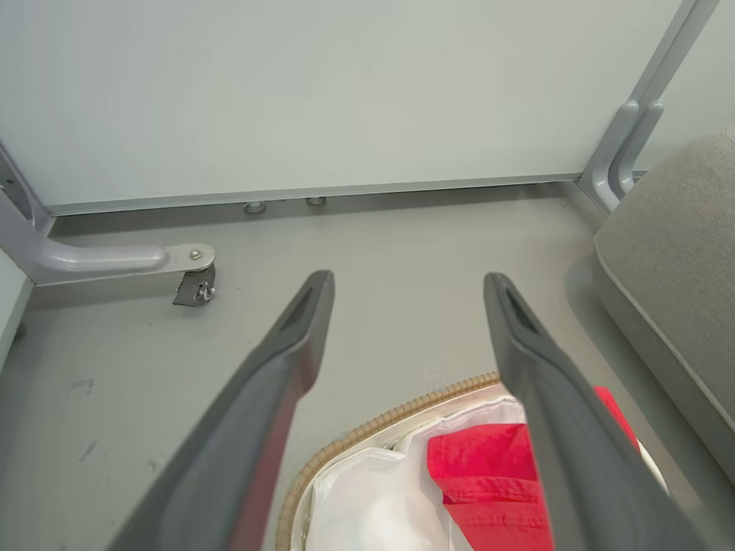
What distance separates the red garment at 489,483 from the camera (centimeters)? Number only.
32.7
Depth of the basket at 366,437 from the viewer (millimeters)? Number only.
321
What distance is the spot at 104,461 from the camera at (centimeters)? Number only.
42.7
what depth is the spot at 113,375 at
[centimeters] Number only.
48.7
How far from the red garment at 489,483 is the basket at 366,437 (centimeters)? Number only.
11.9
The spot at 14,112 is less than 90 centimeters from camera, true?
yes
